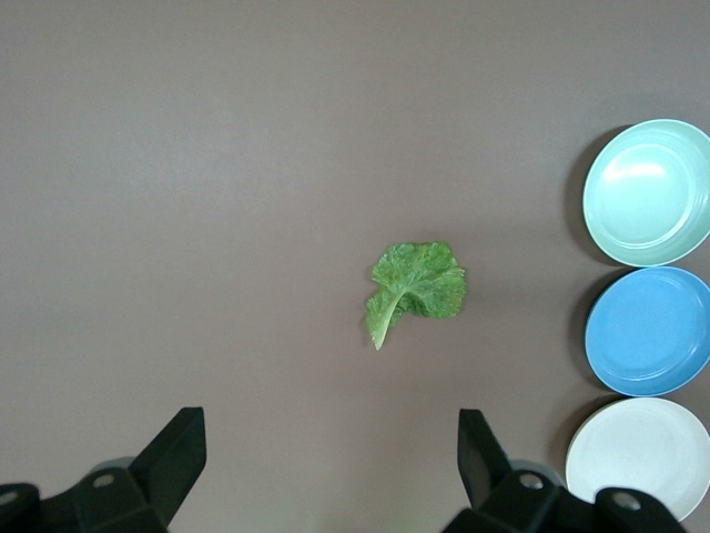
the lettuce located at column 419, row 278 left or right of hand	Right.
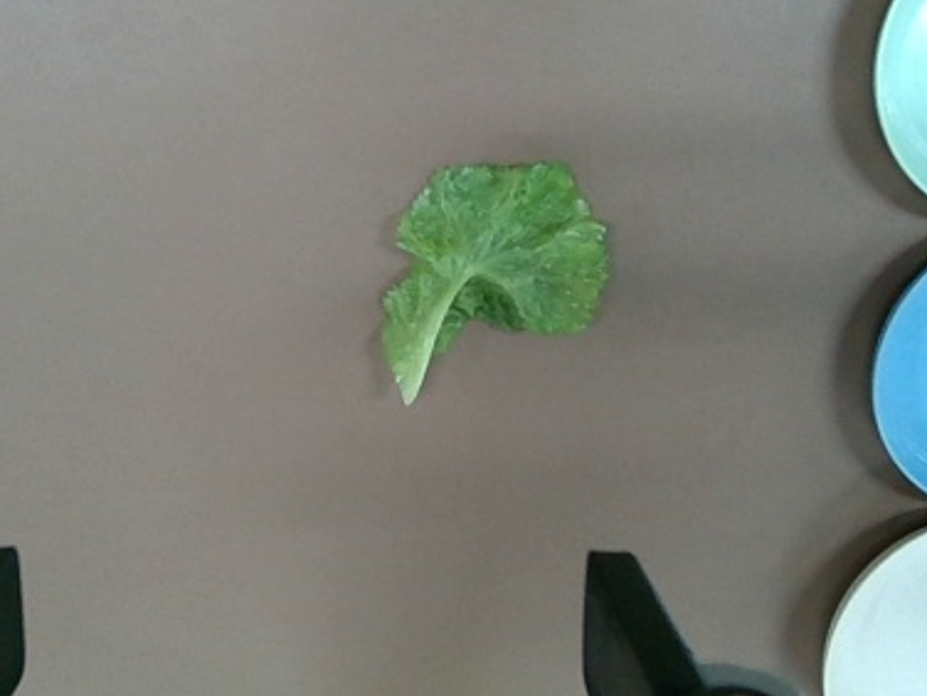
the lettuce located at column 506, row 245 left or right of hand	Right.
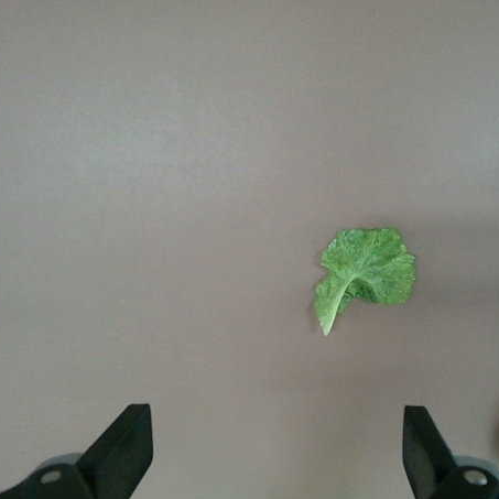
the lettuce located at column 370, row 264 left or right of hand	Right.
